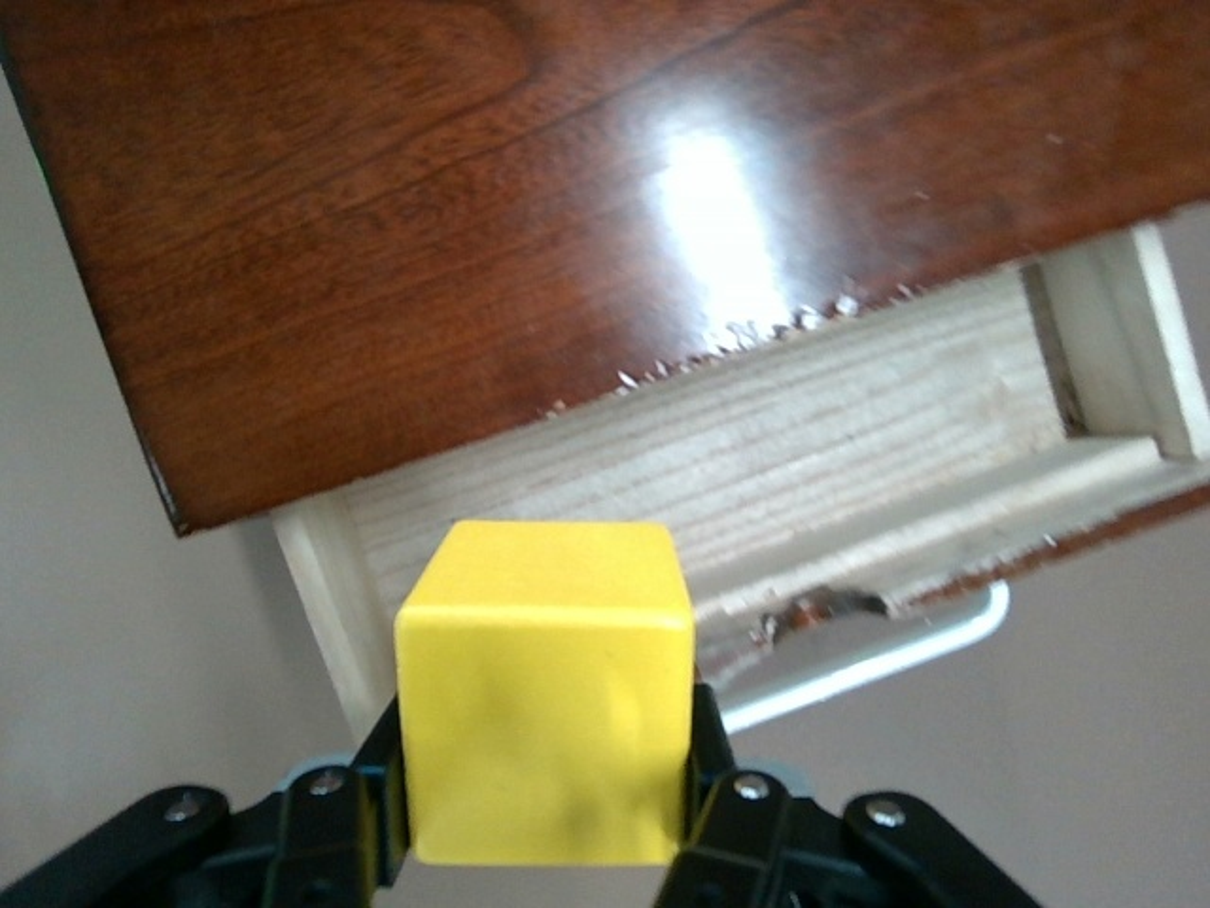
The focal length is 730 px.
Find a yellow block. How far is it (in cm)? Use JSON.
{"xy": [547, 691], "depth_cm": 12.4}
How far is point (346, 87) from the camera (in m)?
0.20
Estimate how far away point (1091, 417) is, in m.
0.30
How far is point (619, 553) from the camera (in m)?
0.15
